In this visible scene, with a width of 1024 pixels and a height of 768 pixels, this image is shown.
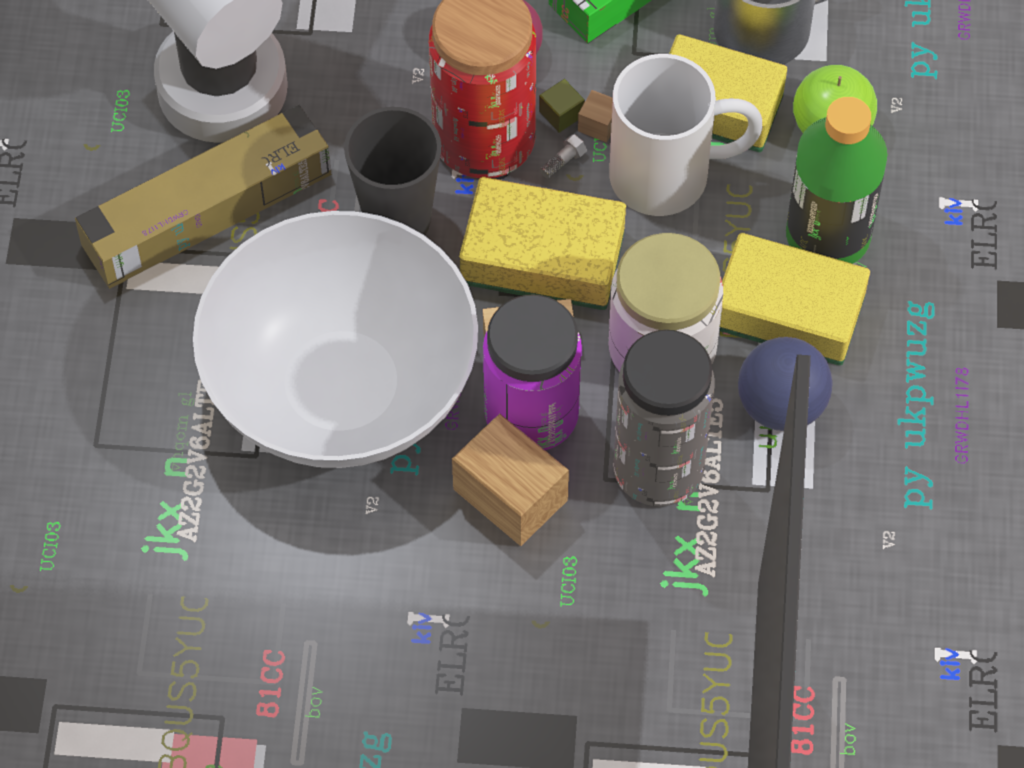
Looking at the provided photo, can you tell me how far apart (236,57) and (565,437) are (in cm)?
36.1

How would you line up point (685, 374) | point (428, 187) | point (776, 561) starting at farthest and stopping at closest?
point (428, 187) → point (685, 374) → point (776, 561)

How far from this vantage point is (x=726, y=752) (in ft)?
6.621

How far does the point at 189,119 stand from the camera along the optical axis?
7.284 ft

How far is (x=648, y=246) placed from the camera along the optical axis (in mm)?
2084

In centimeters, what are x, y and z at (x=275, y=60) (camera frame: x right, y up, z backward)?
(-17.4, 23.9, -223.7)

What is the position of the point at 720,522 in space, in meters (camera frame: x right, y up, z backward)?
(0.144, -0.096, -2.098)

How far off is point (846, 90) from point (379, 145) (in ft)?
1.119

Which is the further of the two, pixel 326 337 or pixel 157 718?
pixel 326 337

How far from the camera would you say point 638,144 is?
2.138 meters

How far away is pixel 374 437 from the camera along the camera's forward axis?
2.120 m

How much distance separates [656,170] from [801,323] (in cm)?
15.2

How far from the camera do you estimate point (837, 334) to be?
6.970 ft

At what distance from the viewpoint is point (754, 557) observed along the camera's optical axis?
208.5 cm

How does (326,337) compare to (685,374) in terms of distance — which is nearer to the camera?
(685,374)

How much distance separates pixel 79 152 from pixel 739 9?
0.497 m

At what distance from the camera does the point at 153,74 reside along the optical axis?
2273 mm
